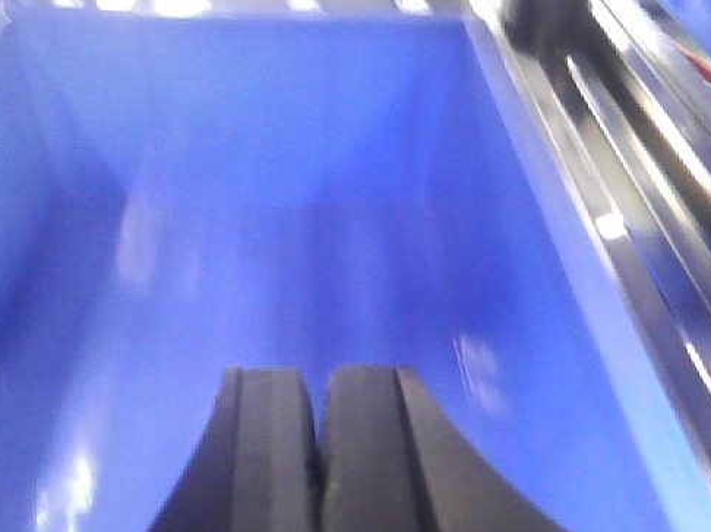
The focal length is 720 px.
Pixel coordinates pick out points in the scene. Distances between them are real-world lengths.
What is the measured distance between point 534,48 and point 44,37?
56.4 centimetres

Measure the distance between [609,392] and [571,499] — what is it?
2.44 inches

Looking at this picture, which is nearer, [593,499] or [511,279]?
[593,499]

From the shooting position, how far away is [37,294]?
50.5 centimetres

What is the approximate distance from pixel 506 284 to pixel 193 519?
33.7cm

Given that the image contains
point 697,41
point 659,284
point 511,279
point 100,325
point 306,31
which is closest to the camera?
point 511,279

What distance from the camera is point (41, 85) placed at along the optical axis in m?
0.52

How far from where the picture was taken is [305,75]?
1.776ft

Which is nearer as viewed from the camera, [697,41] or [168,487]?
[168,487]

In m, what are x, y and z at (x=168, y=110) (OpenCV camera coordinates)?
(-0.144, -0.121, 0.551)

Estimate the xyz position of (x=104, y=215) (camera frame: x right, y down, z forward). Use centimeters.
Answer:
(-20.1, -4.1, 57.4)

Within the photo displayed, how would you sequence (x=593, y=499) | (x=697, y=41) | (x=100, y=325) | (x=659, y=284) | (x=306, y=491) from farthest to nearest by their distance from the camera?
(x=697, y=41) → (x=659, y=284) → (x=100, y=325) → (x=593, y=499) → (x=306, y=491)

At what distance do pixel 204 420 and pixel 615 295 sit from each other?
0.802 ft

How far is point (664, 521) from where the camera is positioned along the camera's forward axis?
9.32 inches

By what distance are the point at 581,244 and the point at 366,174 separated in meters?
0.29

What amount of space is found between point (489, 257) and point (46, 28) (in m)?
0.35

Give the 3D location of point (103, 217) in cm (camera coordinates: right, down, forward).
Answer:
(-20.2, -3.9, 57.2)

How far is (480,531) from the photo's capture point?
0.08 metres

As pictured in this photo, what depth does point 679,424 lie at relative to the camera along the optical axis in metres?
0.26

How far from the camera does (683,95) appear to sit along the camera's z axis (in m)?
0.76

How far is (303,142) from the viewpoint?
1.890 feet

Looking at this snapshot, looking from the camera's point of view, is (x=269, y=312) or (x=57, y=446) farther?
(x=269, y=312)

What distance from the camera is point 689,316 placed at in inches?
21.47
